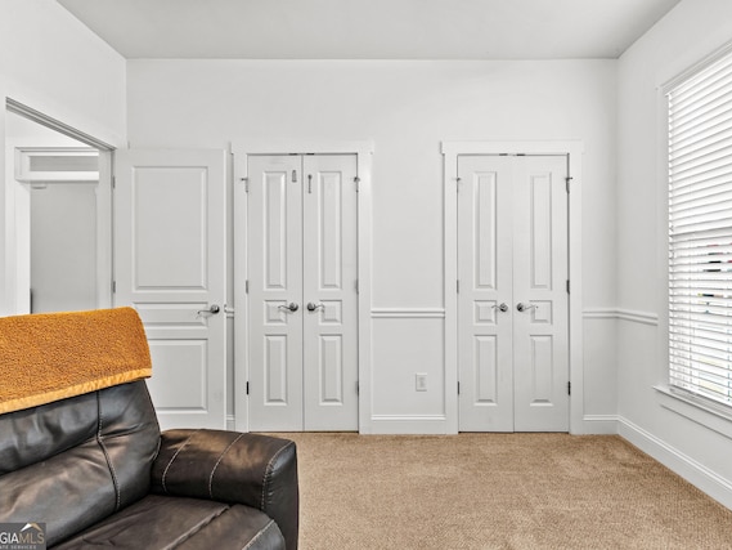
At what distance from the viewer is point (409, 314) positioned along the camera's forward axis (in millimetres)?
3527

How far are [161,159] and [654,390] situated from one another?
3.79 meters

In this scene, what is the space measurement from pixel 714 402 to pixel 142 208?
12.6ft

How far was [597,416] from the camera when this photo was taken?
3.48 m

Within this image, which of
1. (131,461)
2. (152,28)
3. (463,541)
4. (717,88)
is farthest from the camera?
(152,28)

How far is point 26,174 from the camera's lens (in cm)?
399

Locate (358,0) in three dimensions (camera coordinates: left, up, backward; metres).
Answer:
(0.04, 1.64, -2.76)

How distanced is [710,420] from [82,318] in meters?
3.04

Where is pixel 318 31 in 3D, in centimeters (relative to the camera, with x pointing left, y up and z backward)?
(32, 164, -312)

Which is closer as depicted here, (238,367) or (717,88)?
(717,88)

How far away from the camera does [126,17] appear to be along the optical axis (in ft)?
9.77

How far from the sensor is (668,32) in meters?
2.85

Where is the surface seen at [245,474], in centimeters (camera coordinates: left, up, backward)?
(39, -65, -150)

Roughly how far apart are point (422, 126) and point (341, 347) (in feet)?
5.90

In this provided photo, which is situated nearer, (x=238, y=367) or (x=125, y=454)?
(x=125, y=454)

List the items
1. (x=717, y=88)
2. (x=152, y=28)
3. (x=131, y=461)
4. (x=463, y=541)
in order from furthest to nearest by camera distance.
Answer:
(x=152, y=28), (x=717, y=88), (x=463, y=541), (x=131, y=461)

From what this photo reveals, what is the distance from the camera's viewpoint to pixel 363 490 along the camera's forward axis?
2.57m

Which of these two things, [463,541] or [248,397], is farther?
[248,397]

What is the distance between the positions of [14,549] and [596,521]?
7.55ft

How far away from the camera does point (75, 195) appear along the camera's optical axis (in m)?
4.73

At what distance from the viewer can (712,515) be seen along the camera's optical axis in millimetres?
2228

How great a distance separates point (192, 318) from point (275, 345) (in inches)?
25.4

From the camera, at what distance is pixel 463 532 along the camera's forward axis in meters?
2.11
